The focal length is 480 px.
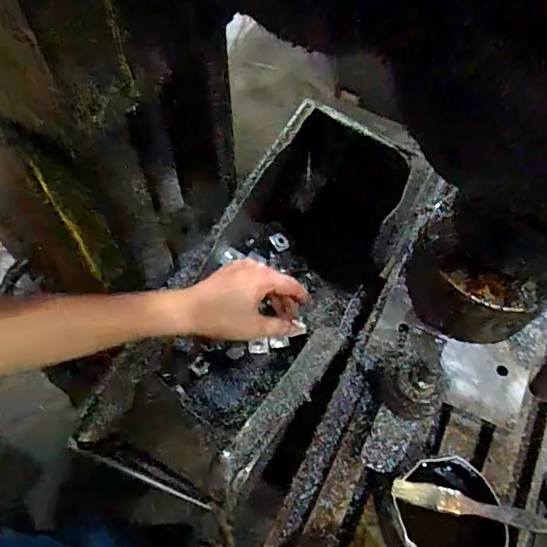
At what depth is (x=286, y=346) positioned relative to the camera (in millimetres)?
704

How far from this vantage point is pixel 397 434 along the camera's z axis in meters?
0.475

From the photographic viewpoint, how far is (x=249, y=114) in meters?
0.686

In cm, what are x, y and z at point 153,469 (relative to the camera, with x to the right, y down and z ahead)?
(-13.1, 21.6, 51.8)

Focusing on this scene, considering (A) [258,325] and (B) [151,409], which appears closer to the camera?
(A) [258,325]

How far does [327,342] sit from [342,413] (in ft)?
0.267

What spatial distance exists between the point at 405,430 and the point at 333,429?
0.083 metres

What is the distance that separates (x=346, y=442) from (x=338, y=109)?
46.2 centimetres

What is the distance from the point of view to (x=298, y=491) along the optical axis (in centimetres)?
48.7

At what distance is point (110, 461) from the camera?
0.517 metres

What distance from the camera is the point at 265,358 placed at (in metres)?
0.704

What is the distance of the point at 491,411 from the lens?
502 millimetres

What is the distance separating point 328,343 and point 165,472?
23.0 centimetres

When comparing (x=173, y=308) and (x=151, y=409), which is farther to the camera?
(x=151, y=409)

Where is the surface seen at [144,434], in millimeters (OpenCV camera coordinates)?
(-141, 177, 519)

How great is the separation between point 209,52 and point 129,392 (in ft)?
1.147

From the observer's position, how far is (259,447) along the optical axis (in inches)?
19.24

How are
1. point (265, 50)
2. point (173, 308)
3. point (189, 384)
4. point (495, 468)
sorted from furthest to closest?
point (189, 384) → point (265, 50) → point (495, 468) → point (173, 308)

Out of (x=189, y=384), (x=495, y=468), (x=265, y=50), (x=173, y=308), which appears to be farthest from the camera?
(x=189, y=384)

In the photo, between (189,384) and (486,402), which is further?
(189,384)

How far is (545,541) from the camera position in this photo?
1285 mm

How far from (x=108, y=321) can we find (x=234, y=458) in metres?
0.194

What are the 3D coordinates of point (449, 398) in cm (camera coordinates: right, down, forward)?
(19.5, 13.9, 52.1)
